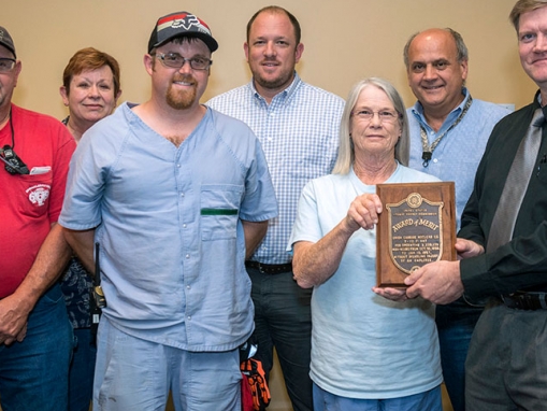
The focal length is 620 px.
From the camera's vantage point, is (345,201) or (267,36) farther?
(267,36)

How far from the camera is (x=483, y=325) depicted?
2.14m

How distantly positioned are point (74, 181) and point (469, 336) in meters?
1.77

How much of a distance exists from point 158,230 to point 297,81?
4.28 ft

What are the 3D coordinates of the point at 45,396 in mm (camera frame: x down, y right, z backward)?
(774, -925, -2515)

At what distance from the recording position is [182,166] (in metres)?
2.29

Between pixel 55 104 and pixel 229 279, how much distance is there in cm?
229

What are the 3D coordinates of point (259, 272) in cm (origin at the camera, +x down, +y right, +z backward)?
(32, -7, -299)

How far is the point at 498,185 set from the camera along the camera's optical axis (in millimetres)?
2192

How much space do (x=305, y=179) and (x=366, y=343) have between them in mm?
1039

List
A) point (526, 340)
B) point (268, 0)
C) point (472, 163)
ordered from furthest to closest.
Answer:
1. point (268, 0)
2. point (472, 163)
3. point (526, 340)

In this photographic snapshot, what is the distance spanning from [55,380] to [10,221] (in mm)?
679

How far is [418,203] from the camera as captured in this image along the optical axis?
210cm

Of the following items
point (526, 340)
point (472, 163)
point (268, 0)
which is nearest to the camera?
point (526, 340)

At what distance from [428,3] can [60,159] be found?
8.54 feet

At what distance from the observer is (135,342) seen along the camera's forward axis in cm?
225

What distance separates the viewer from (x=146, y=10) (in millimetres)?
3959

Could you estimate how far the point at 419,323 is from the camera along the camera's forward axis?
2.23m

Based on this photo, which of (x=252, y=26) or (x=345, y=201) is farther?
(x=252, y=26)

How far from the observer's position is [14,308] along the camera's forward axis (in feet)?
7.87

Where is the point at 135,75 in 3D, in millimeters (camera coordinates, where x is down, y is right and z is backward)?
(-848, -901, -4029)

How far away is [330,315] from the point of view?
2244 mm

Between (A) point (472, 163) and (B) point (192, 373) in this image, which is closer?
(B) point (192, 373)
